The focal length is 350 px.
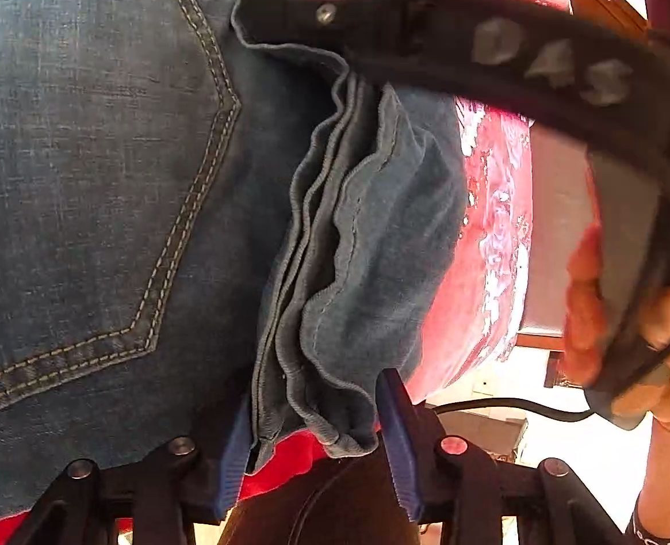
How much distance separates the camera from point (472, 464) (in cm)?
6.5

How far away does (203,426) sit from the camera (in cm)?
8.0

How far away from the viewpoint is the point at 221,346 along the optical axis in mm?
103

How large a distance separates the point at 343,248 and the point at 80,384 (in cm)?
8.6

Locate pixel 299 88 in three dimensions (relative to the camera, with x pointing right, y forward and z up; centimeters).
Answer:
(-1.1, 11.1, 6.4)

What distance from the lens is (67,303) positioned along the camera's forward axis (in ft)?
0.24

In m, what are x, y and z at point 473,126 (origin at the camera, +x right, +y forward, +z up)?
(0.166, 0.377, 0.174)

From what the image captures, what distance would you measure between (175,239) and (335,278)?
0.05 meters

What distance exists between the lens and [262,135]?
0.342 feet

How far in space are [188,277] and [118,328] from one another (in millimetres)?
25

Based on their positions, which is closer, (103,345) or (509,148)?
(103,345)

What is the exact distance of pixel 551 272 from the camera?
0.91 m

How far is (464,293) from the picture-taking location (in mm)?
373

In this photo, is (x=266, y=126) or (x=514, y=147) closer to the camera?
(x=266, y=126)

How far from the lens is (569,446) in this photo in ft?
3.53

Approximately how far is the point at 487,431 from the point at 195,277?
1.28 metres

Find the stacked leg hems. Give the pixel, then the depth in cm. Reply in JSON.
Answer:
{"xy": [330, 267], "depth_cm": 10.9}

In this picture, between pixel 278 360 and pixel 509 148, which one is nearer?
pixel 278 360
